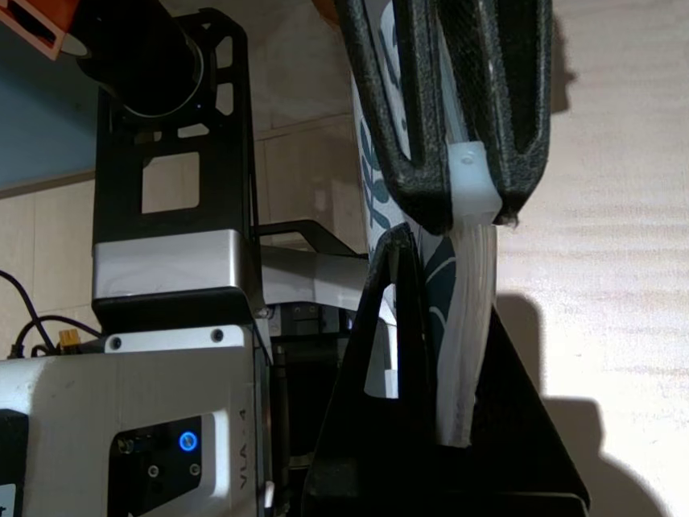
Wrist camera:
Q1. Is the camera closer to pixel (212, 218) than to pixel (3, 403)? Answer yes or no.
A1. no

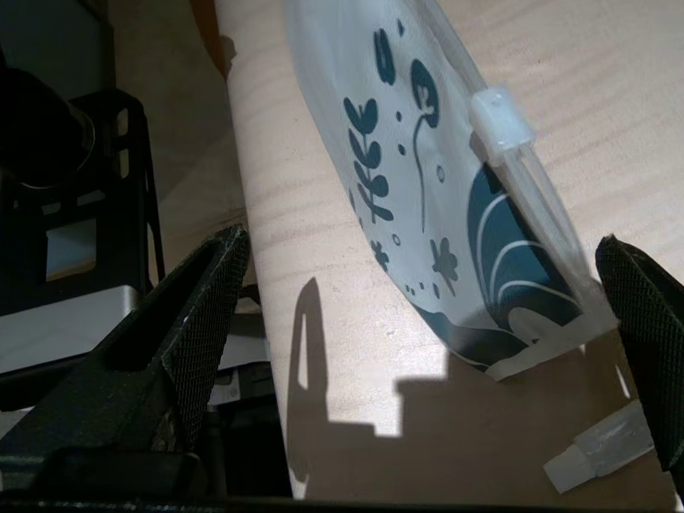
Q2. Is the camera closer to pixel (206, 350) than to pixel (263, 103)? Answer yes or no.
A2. yes

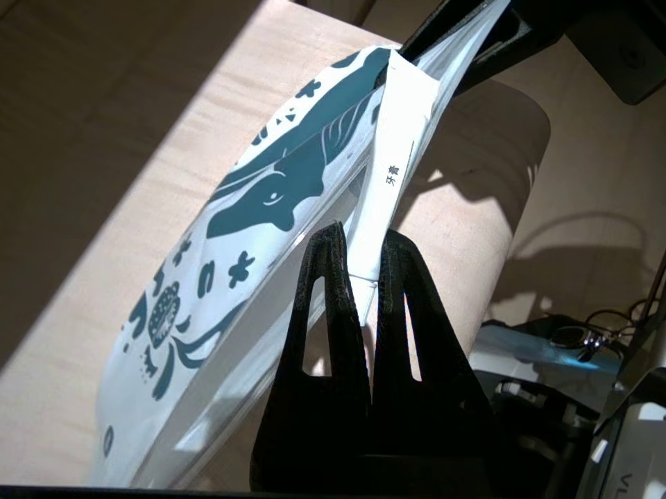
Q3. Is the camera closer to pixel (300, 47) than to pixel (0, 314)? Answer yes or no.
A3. no

